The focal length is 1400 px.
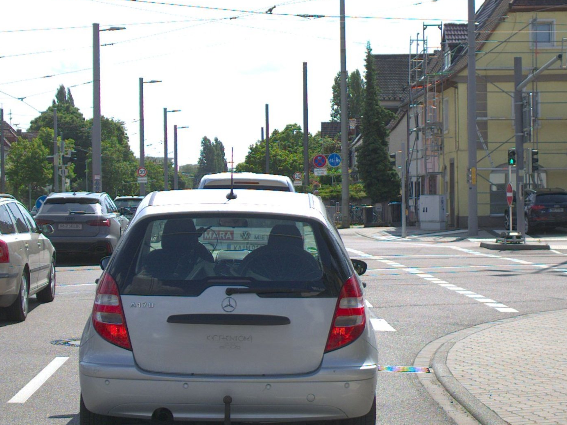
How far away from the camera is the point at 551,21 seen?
187ft

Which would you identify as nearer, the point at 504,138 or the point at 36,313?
the point at 36,313

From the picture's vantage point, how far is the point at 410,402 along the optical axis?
1070 cm

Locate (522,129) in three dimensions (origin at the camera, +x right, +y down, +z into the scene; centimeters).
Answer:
(970, -335, 5700)

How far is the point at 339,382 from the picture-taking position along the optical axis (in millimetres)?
7575

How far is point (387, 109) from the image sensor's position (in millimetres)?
77822

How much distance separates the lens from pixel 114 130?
59540 millimetres

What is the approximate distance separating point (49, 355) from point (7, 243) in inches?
90.0

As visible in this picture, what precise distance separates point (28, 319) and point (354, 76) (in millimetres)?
47756

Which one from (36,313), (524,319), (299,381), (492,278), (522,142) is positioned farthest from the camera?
(522,142)

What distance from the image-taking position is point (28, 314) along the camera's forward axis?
15841mm

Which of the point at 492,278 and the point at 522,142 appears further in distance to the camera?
the point at 522,142

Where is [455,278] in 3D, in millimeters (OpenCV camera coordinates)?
(3041, 1156, 24875)

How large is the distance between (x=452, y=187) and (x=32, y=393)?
174 feet

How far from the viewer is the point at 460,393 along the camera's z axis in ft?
36.8

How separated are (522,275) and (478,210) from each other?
31.3 meters

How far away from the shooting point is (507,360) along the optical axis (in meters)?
13.3

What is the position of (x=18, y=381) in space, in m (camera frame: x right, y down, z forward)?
(-2.18, 1.38, 11.52)

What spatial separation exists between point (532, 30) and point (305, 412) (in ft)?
167

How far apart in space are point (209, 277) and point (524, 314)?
1089cm

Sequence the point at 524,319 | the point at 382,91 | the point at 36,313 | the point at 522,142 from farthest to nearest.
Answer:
the point at 382,91
the point at 522,142
the point at 524,319
the point at 36,313

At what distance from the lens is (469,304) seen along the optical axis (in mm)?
19679

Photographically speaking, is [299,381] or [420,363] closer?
[299,381]
